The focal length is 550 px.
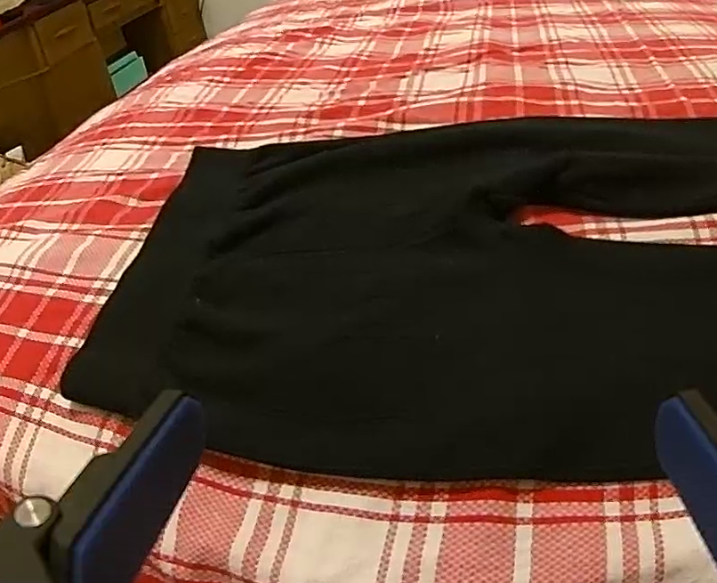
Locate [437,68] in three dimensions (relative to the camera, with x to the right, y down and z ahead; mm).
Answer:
(87, -257, 588)

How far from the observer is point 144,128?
57.2 centimetres

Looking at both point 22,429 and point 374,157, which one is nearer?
point 22,429

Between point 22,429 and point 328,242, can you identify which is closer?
point 22,429

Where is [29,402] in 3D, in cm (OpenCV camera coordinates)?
(-20.2, 7.1, 28.6)

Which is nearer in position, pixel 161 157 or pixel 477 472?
pixel 477 472

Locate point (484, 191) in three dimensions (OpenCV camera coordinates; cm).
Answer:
(7.9, -6.3, 33.4)

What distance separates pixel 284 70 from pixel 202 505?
58.0 centimetres

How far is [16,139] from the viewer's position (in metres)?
1.726

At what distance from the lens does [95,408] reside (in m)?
0.281

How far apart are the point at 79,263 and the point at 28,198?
0.612ft

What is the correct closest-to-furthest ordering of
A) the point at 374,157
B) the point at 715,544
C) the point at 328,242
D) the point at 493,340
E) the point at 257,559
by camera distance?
the point at 715,544 → the point at 257,559 → the point at 493,340 → the point at 328,242 → the point at 374,157

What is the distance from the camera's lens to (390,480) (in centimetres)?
24.1

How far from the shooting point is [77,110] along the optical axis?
1718 mm

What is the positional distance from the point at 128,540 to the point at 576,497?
0.194m

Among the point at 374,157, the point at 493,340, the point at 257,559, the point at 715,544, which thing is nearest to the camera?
the point at 715,544

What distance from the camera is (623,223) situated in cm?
31.2

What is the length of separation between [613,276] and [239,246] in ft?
0.795

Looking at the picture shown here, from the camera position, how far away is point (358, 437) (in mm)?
252

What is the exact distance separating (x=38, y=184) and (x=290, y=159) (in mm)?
302

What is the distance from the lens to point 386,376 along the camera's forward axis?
27.0cm

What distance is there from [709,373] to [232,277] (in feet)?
0.920

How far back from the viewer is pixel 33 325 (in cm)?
33.3
